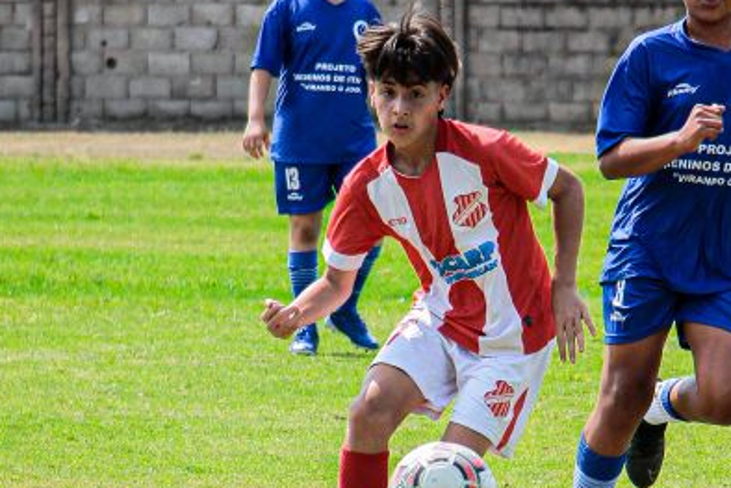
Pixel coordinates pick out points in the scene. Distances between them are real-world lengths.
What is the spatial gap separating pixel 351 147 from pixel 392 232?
10.1 m

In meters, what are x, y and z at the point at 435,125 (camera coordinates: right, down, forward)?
(0.20, -0.35, 12.28)

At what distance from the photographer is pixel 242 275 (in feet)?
92.0

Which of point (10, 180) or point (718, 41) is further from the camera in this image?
point (10, 180)

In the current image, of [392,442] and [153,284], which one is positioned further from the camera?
[153,284]

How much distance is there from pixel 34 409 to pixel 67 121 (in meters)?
37.6

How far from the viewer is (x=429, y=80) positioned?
11.9 metres

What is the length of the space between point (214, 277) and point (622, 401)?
1538cm

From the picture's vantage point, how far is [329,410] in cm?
1856

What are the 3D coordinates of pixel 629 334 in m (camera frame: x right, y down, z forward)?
(0.79, 0.27, 12.60)

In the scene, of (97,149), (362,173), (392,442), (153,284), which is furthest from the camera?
(97,149)

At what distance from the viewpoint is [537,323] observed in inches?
485

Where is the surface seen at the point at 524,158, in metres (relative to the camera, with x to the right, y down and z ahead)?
(0.46, -0.25, 12.21)

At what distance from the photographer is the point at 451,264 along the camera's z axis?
12310 millimetres

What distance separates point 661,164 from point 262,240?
20.4 metres

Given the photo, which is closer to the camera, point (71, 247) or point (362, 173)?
point (362, 173)

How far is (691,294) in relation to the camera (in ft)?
41.1

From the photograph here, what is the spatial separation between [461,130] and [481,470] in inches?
52.2

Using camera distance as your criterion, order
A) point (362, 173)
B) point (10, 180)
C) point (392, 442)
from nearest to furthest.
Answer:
point (362, 173) < point (392, 442) < point (10, 180)

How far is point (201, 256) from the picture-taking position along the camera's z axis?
2998 cm

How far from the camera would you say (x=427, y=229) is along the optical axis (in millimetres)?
12272

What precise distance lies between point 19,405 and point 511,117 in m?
36.1

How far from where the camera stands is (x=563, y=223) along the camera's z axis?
12258 mm
